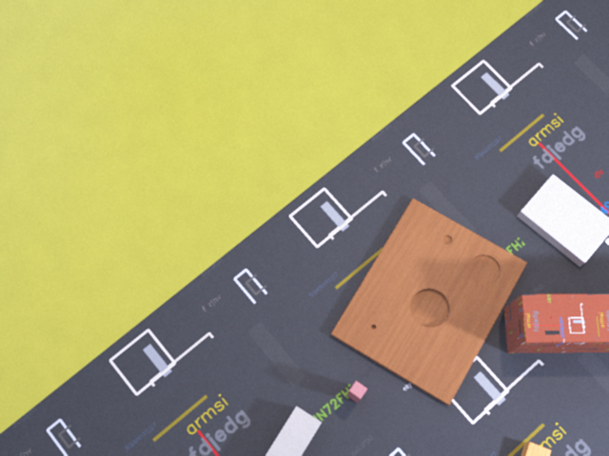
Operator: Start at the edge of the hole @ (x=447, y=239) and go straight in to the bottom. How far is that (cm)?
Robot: 0.3 centimetres
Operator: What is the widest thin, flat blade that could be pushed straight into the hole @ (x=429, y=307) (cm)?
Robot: 4.7 centimetres
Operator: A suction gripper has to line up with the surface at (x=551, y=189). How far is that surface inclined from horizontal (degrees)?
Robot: 0°
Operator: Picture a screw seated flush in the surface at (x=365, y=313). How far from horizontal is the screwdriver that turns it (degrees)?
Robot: 90°
